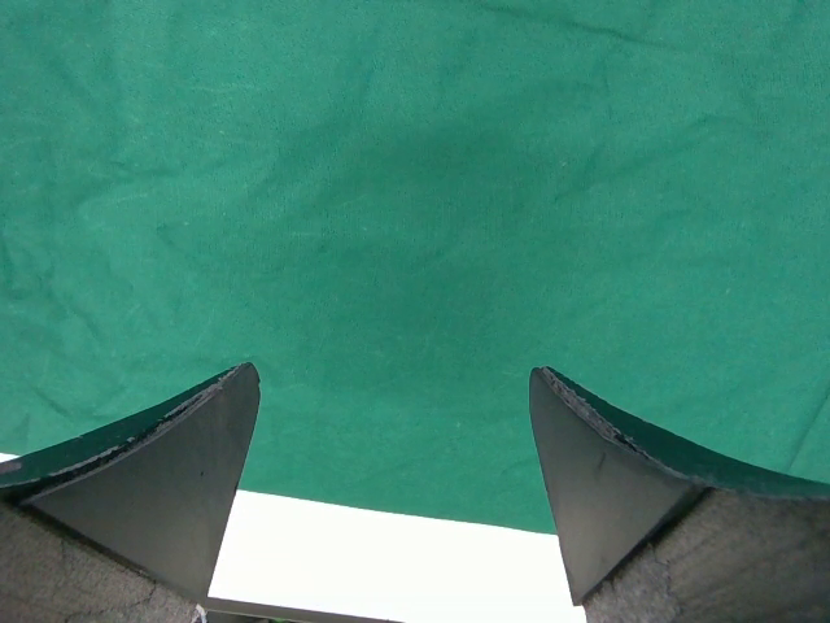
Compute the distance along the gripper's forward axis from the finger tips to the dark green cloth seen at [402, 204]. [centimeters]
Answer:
13.2 centimeters
